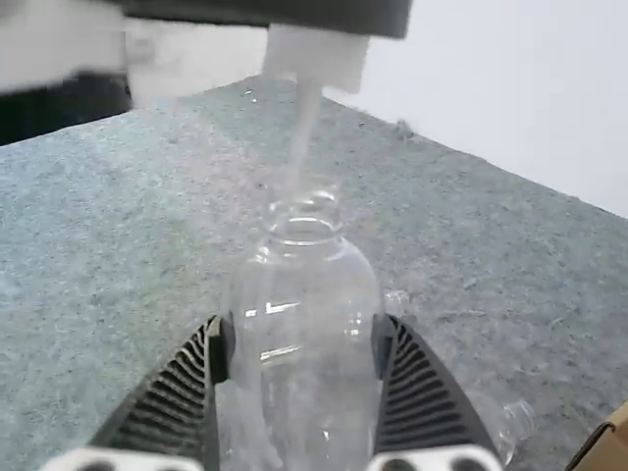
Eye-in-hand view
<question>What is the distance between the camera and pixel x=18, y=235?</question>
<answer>0.356m</answer>
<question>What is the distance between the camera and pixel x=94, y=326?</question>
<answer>0.289m</answer>
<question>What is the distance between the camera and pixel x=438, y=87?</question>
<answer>0.577m</answer>
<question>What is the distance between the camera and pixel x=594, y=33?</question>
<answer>0.452m</answer>
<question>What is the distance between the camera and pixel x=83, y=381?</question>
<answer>0.260m</answer>
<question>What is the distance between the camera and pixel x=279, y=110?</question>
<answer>0.554m</answer>
